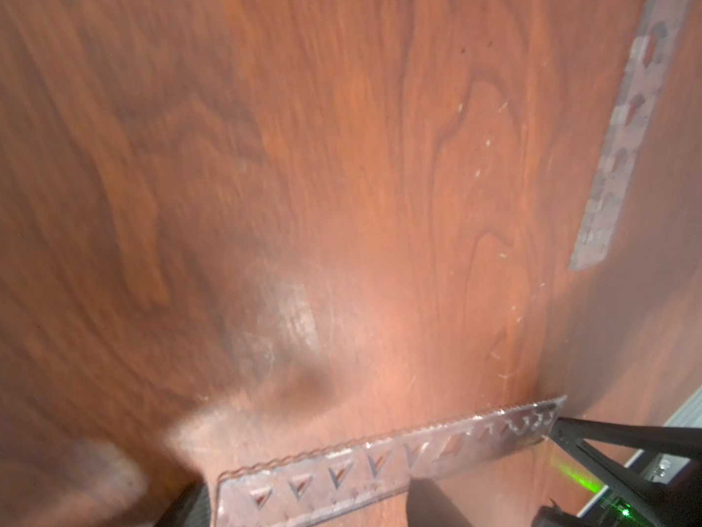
For alignment with the ruler near (278, 497), the direction of travel is left.
From the lens, the ruler near (278, 497) is about 115mm away.
In my own camera frame, to point at the ruler near (278, 497) I have to go down.
